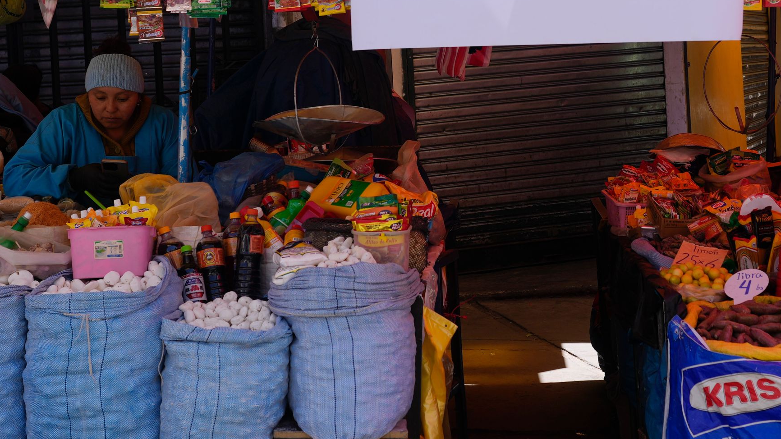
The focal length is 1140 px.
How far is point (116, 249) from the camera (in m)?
3.723
